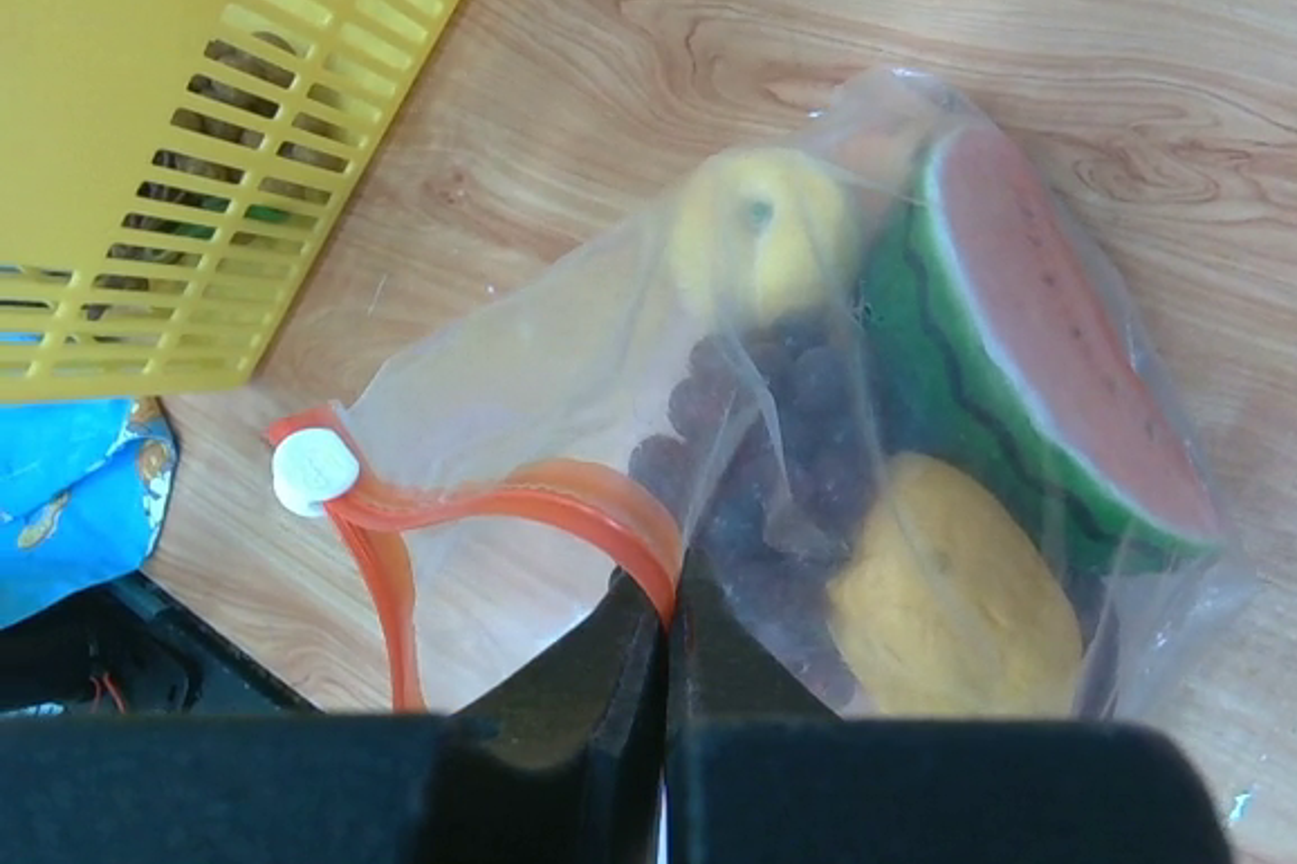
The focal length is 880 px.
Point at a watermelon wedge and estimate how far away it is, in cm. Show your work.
Location: (1010, 382)
Edge pixels: (906, 205), (1106, 571)
Size in pixels = sqrt((1106 - 906)^2 + (571 - 205)^2) = 417 px
Real size: about 13.4 cm
Distance from the camera = focal length * real size / size in pixels = 880 * 13.4 / 417 = 28.3 cm
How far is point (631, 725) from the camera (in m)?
0.078
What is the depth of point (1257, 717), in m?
0.279
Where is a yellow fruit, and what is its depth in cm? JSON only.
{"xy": [954, 624], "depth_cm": 23.8}
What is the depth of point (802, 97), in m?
0.344
